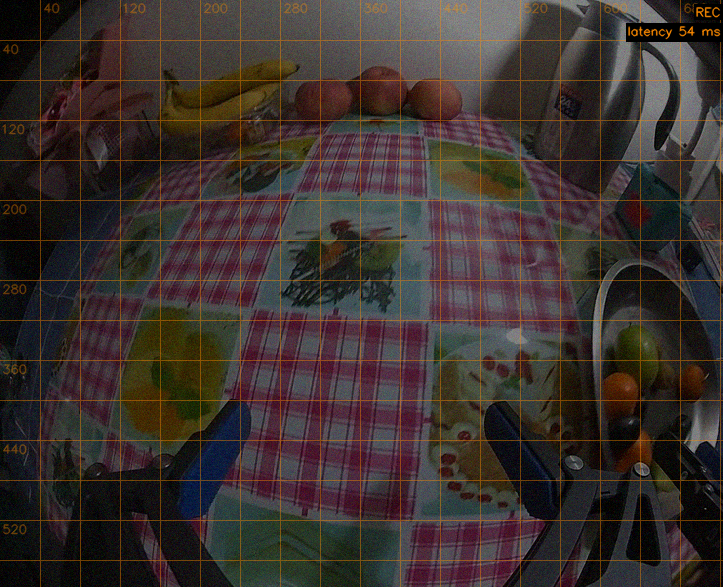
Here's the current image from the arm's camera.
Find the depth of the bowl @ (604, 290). The camera is 144 mm from the bowl @ (604, 290).
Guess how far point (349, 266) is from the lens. That's 202 mm.
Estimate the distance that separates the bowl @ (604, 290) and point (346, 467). My estimate is 206 mm.
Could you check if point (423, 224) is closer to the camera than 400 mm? yes
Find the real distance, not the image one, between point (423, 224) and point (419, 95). I'd say 225 mm.
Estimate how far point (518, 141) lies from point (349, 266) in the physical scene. approx 317 mm
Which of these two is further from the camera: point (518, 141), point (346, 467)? Point (518, 141), I'd say.
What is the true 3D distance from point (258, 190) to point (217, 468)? roughly 253 mm
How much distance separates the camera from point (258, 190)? I'd estimate 257 mm.
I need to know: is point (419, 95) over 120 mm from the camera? yes
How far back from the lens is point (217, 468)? 70 mm.
